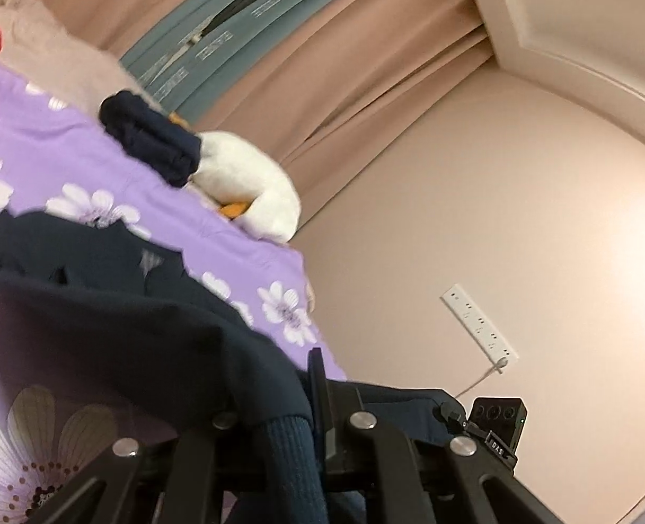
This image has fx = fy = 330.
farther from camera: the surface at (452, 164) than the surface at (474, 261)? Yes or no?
Yes.
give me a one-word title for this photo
laundry
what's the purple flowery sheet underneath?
a dark long-sleeved garment
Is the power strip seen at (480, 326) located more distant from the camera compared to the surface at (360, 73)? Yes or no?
No.
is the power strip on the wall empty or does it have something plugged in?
something's plugged in
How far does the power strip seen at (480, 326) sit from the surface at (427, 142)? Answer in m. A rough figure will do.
1.1 m.
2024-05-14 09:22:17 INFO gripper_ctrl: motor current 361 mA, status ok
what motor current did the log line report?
the log line reported a motor current of 361 mA.
